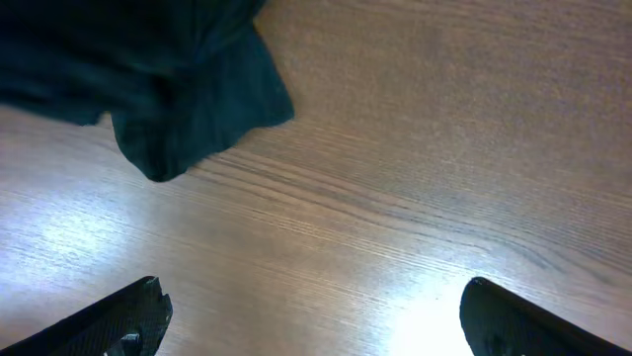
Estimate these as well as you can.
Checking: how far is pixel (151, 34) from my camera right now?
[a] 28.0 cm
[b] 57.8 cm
a
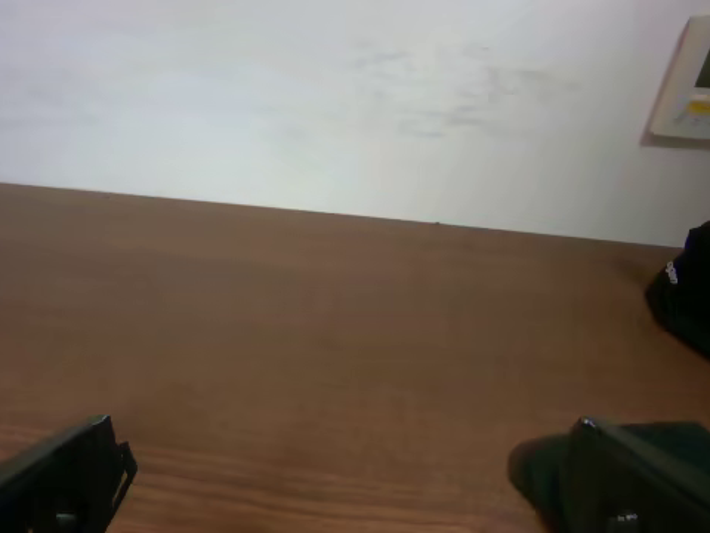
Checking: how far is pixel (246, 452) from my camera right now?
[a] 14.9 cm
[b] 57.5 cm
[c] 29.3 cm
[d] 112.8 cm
c
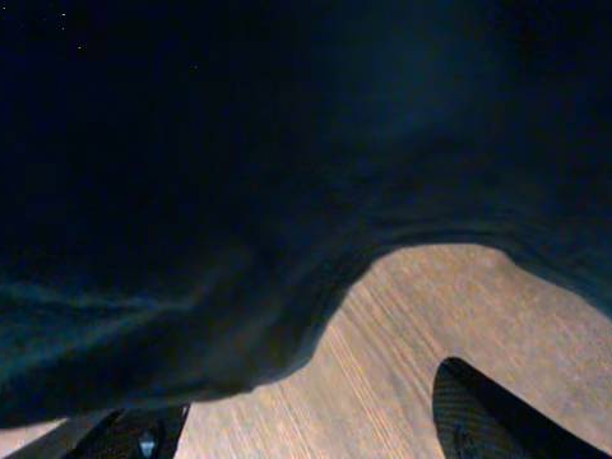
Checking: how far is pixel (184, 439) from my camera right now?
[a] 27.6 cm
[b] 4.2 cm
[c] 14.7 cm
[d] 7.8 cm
a
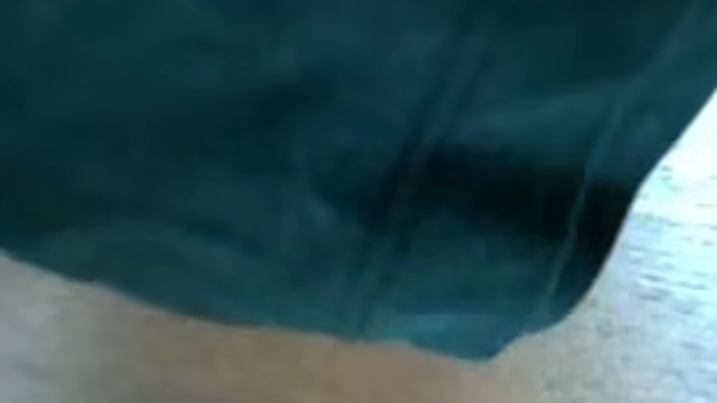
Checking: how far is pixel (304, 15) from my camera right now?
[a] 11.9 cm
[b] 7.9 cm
a
